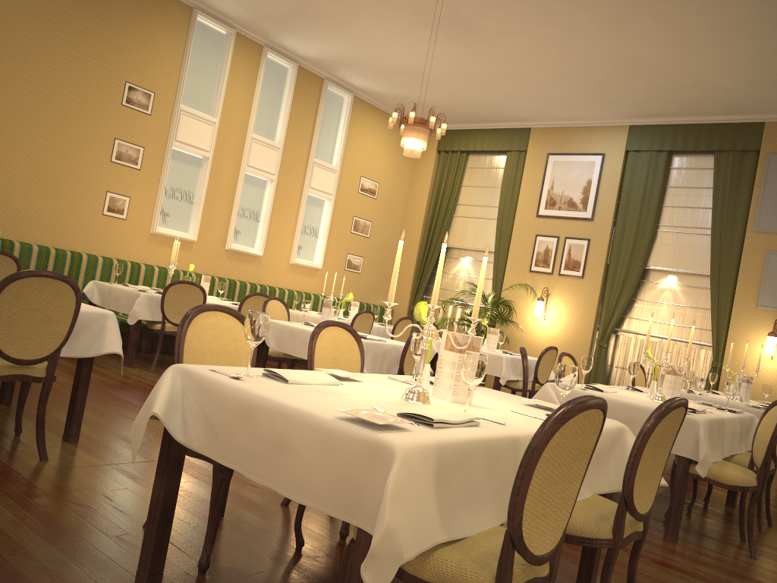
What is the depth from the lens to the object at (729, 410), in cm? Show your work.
Edges: (715, 409), (743, 413)
True size across the line of sight ≈ 21.8 cm
Size in pixels = √((743 - 715)² + (413 - 409)²) = 28 px
Focal length ≈ 670 px
Distance from the camera = focal length × true size / size in pixels = 670 × 21.8 / 28 = 521.6 cm
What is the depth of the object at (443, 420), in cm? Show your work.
Edges: (398, 417), (479, 422)
True size across the line of sight ≈ 25.6 cm
Size in pixels = √((479 - 398)² + (422 - 417)²) = 81 px
Distance from the camera = focal length × true size / size in pixels = 670 × 25.6 / 81 = 211.8 cm
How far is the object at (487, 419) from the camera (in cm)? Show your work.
Edges: (474, 416), (505, 423)
True size across the line of sight ≈ 11.5 cm
Size in pixels = √((505 - 474)² + (423 - 416)²) = 32 px
Distance from the camera = focal length × true size / size in pixels = 670 × 11.5 / 32 = 240.8 cm
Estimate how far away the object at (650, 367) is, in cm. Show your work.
Edges: (647, 346), (652, 396)
True size across the line of sight ≈ 37.8 cm
Size in pixels = √((652 - 647)² + (396 - 346)²) = 50 px
Distance from the camera = focal length × true size / size in pixels = 670 × 37.8 / 50 = 506.5 cm
